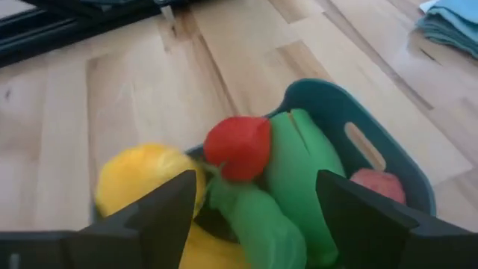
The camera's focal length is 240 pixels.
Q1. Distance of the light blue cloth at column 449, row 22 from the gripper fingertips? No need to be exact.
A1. 10 in

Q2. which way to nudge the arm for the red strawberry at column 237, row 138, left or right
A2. left

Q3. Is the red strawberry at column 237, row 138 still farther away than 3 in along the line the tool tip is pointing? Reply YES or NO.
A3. NO

